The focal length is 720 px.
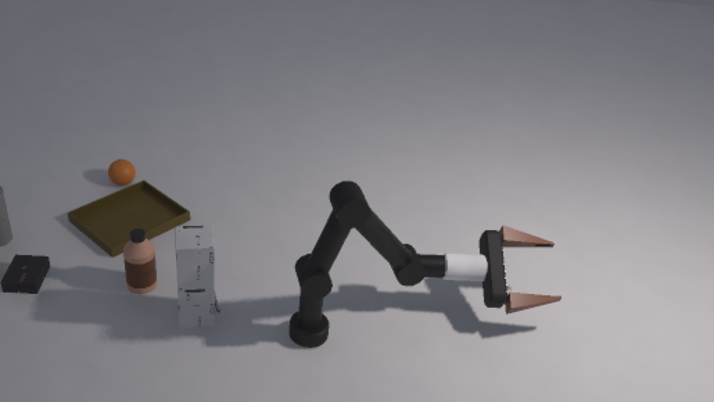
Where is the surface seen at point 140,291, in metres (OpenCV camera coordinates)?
(-0.431, 0.183, 1.408)

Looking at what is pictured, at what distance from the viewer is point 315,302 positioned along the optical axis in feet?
4.270

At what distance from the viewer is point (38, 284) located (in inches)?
54.23

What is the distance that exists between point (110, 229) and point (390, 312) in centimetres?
64.7

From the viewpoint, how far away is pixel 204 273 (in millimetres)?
1285

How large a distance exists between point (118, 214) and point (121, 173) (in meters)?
0.117

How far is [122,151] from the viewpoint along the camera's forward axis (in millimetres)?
1861

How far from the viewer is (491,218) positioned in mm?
1766

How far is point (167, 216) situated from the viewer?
1633 mm

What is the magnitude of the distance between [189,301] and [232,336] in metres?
0.106

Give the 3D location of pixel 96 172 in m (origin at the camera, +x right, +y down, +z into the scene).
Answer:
(-0.657, -0.071, 1.765)

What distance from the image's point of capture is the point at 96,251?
59.32 inches

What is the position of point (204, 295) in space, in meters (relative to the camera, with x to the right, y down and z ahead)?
(-0.280, 0.176, 1.313)

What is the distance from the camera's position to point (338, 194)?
121.0 cm

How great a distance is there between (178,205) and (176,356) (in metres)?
0.457

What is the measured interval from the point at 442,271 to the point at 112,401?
2.115 feet

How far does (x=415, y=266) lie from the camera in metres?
1.384
